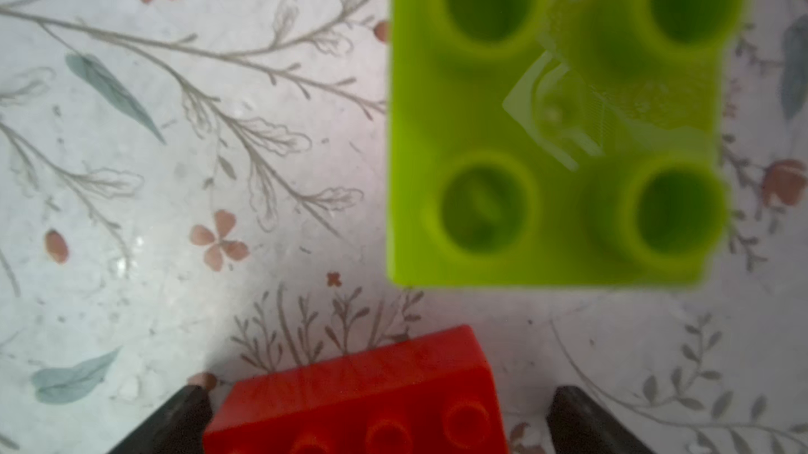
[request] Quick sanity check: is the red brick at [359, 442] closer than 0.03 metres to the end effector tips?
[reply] Yep.
